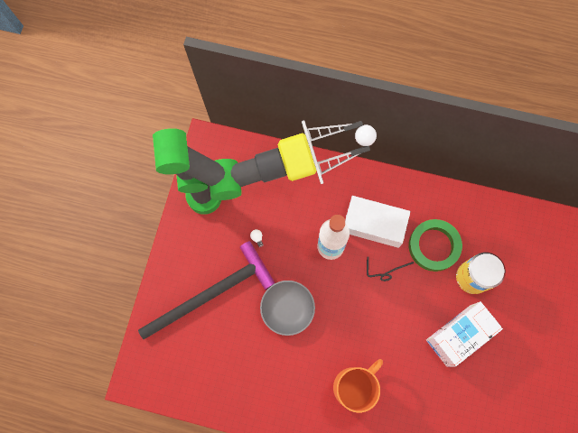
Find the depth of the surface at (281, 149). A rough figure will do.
1.1 m or so.
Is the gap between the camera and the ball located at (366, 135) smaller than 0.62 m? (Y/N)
N
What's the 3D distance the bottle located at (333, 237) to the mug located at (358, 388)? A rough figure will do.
Close to 0.3 m.
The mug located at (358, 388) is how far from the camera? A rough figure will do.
The depth is 1.3 m.
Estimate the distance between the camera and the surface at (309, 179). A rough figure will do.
The depth is 1.4 m.
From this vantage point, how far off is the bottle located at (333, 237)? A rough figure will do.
About 1.2 m from the camera.
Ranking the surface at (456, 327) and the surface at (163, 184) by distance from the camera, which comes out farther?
The surface at (163, 184).
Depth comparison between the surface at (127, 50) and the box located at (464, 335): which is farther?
The surface at (127, 50) is further.
